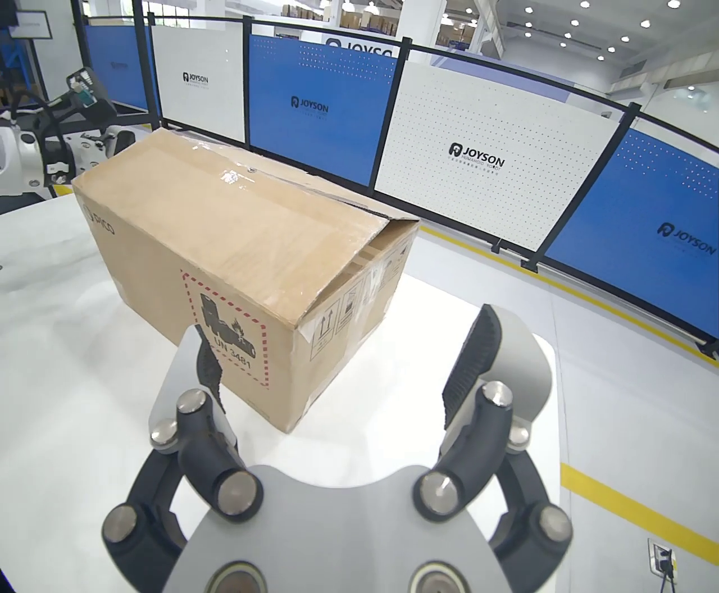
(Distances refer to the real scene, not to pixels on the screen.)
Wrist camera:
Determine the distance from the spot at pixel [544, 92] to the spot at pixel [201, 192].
7.8 ft
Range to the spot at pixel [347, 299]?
0.8 ft
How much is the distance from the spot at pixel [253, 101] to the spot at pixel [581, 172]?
9.3 ft
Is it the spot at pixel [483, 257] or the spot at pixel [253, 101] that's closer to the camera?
the spot at pixel [483, 257]
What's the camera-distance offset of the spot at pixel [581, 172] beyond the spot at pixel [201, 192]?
4.9 ft
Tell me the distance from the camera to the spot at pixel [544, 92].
5.3 ft
